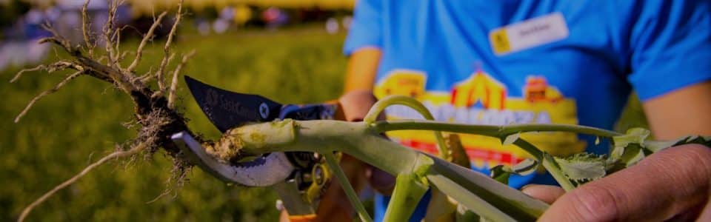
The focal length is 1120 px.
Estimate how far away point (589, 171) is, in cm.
73.2
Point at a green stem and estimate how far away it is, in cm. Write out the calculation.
Position in the image: (489, 129)
Opposite edges: (372, 126), (618, 133)
Span in pixels = sqrt((618 - 372)^2 + (133 - 126)^2) = 246 px
Actual span ≈ 15.8 cm
Distance = focal length * actual span / span in pixels = 1120 * 15.8 / 246 = 71.9 cm
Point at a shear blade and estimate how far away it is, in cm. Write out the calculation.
Position in the image: (236, 173)
Opposite edges: (171, 138), (288, 176)
Span in pixels = sqrt((288 - 171)^2 + (176 - 138)^2) = 123 px
Actual span ≈ 7.7 cm
Distance = focal length * actual span / span in pixels = 1120 * 7.7 / 123 = 70.1 cm
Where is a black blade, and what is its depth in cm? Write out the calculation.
Position in the image: (231, 106)
Opposite edges: (192, 95), (277, 117)
Span in pixels = sqrt((277 - 192)^2 + (117 - 95)^2) = 88 px
Actual span ≈ 5.6 cm
Distance = focal length * actual span / span in pixels = 1120 * 5.6 / 88 = 71.3 cm
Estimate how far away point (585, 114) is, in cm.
97.7
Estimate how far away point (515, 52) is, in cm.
100.0
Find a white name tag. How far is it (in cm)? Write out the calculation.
Position in the image: (528, 34)
Opposite edges: (489, 43), (566, 24)
Span in pixels = sqrt((566 - 489)^2 + (43 - 24)^2) = 79 px
Actual span ≈ 7.0 cm
Distance = focal length * actual span / span in pixels = 1120 * 7.0 / 79 = 99.2 cm
